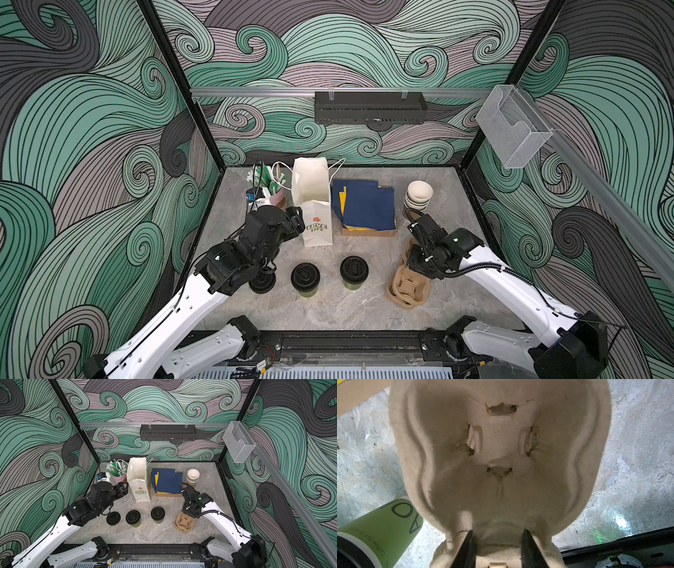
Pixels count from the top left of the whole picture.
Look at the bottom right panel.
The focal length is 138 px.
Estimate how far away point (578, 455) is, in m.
0.076
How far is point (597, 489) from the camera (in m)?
0.195
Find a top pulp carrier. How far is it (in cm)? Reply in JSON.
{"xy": [499, 444], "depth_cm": 12.2}
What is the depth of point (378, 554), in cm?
14.8
